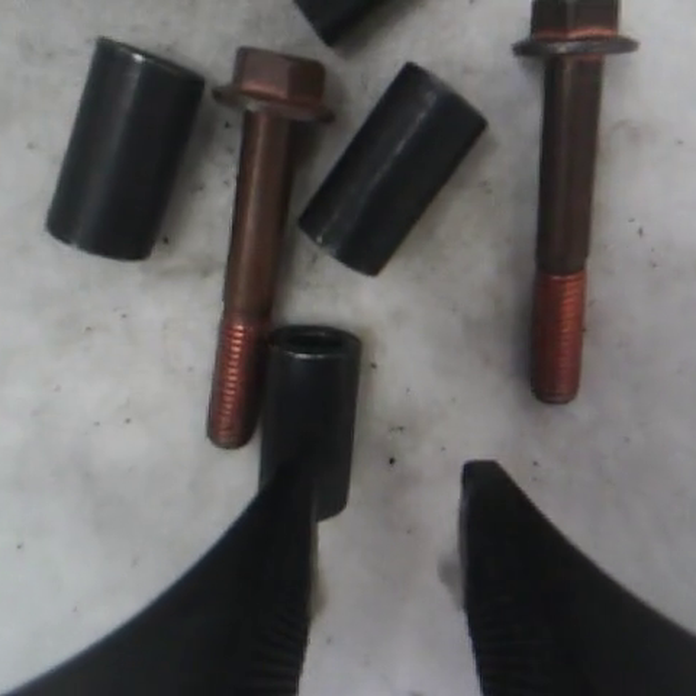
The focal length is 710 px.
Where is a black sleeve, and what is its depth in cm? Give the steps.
Position in the image: (311, 415)
Opposite edges: (261, 418), (354, 426)
Span in pixels = √((354 − 261)² + (426 − 418)²) = 93 px
Actual span ≈ 1.7 cm
Distance = focal length × actual span ÷ span in pixels = 710 × 1.7 ÷ 93 = 13.0 cm
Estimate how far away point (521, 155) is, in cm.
13.2
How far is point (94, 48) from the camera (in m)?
0.125
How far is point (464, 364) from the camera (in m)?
0.142
